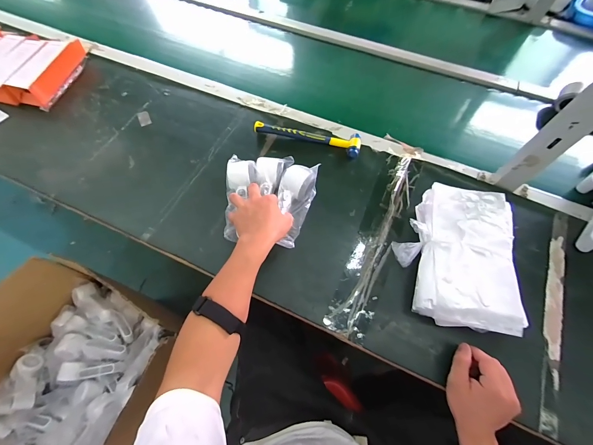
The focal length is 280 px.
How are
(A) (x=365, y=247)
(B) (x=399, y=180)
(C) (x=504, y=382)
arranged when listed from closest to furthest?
(C) (x=504, y=382)
(A) (x=365, y=247)
(B) (x=399, y=180)

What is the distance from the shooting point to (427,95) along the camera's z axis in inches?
31.87

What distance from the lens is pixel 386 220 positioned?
1.803 feet

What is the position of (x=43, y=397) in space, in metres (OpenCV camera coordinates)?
(-0.641, 0.442, 0.698)

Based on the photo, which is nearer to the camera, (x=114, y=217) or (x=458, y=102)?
(x=114, y=217)

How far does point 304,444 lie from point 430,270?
367 millimetres

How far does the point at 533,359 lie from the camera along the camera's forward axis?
17.38 inches

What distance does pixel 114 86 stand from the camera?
0.720m

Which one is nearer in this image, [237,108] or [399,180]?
[399,180]

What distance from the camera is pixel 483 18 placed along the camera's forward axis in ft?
2.981

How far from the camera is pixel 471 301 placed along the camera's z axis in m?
0.431

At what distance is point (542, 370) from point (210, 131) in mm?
784

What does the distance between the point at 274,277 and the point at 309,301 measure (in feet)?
0.253

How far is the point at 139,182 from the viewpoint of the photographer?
60.6 cm

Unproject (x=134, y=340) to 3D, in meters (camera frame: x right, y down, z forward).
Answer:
(-0.464, 0.336, 0.787)

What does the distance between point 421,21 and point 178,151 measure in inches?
48.10

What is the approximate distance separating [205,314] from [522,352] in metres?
0.497

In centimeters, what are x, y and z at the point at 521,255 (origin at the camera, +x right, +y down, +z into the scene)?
(42.3, 6.2, 51.9)

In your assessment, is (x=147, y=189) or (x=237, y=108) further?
(x=237, y=108)

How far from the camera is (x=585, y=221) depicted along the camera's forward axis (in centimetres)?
53.0

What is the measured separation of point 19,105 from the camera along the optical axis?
2.241ft

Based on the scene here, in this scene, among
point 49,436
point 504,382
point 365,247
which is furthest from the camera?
point 49,436

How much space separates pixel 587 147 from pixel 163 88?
123.3 cm
